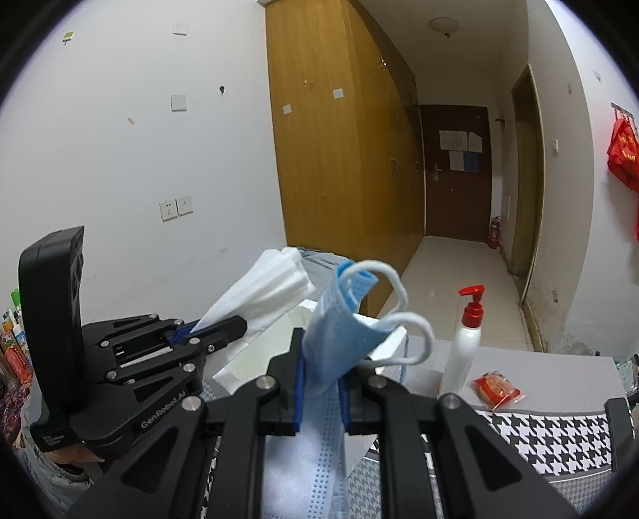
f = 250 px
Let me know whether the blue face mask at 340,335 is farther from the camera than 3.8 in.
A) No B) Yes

A)

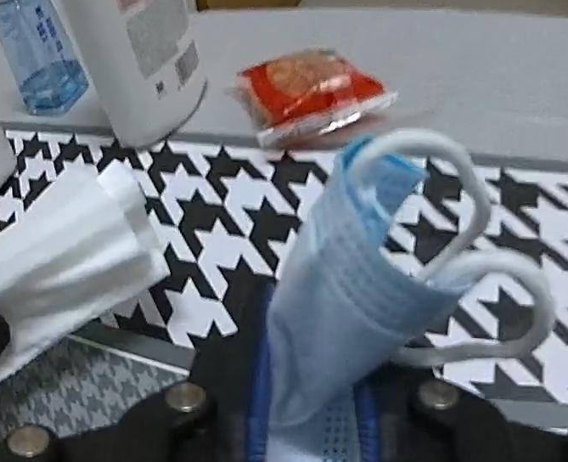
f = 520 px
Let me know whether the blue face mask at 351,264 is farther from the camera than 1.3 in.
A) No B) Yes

B)

